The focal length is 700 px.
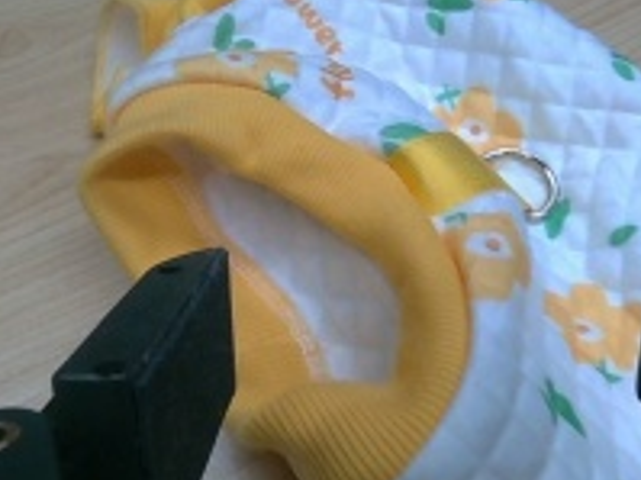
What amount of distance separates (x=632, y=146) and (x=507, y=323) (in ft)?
0.295

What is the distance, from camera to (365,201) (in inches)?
6.01

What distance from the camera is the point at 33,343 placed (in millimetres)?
179

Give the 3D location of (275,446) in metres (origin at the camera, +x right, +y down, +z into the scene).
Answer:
(-0.008, 0.040, 0.134)

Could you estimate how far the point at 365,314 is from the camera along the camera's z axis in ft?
0.540

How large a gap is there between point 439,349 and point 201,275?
2.15 inches

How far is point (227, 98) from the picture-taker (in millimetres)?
169

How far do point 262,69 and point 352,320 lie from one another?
6.5cm

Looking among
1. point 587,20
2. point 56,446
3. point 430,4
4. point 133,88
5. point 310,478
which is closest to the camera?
point 56,446

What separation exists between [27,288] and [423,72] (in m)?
0.128

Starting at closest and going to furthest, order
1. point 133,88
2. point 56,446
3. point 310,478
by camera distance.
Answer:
point 56,446, point 310,478, point 133,88

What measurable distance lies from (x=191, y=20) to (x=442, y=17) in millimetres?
74

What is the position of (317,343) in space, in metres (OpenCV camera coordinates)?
(-0.001, 0.025, 0.171)

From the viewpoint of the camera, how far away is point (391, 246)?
14.5cm

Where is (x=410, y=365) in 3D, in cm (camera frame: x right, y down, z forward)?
(1.7, 2.3, 12.8)

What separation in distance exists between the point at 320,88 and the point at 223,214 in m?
0.039

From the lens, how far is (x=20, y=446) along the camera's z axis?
6.5 cm

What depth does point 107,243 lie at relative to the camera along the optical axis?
0.179 meters

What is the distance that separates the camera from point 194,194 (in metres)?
0.178

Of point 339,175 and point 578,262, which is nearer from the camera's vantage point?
point 339,175

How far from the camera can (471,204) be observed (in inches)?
6.07

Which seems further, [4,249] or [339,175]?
[4,249]

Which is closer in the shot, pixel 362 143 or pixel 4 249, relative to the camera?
pixel 362 143
